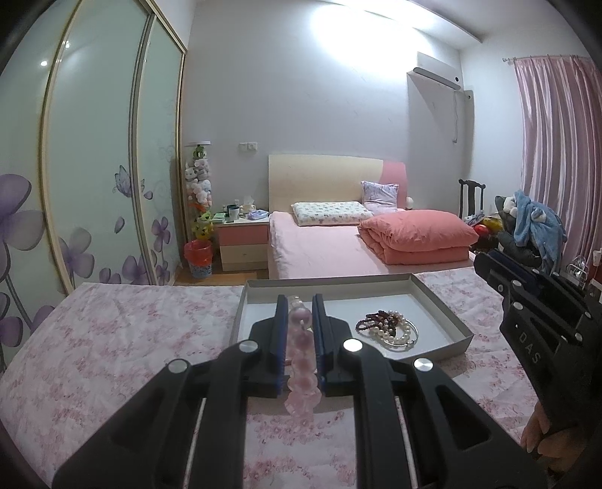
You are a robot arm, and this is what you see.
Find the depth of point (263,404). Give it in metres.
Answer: 0.203 m.
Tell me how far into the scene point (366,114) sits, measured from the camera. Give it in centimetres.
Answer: 205.4 cm.
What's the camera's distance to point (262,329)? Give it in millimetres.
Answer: 91 mm.
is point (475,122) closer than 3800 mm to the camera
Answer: Yes.
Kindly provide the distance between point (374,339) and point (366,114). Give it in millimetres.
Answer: 2374 mm.
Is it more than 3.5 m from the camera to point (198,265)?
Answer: No.
